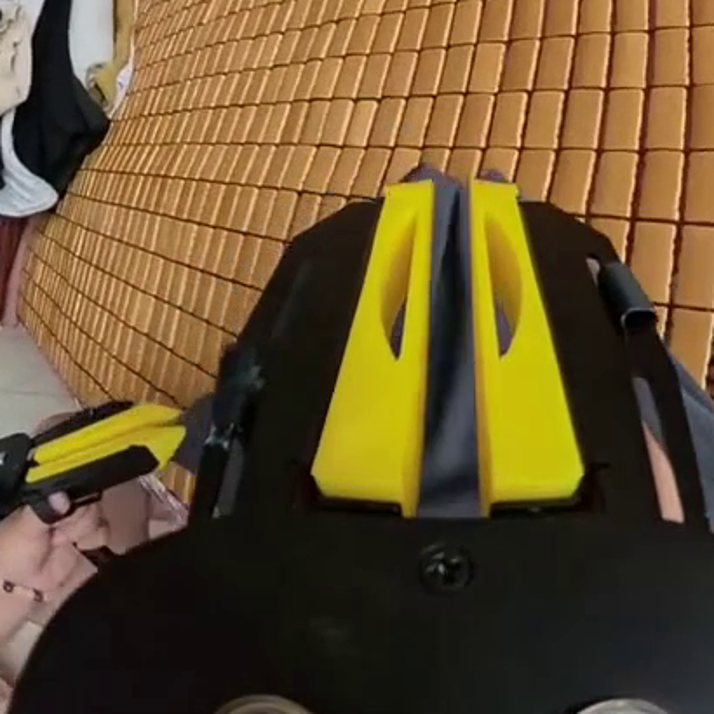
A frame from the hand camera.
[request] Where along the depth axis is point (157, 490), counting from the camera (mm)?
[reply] Maybe 479 millimeters.
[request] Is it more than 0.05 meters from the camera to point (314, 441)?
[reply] Yes
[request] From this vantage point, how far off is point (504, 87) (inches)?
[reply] Looks like 10.0 inches.
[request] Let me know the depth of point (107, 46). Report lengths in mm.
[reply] Approximately 574 millimeters.
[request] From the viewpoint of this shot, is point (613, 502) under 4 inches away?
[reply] Yes
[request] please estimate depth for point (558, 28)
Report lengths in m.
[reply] That's 0.230 meters.
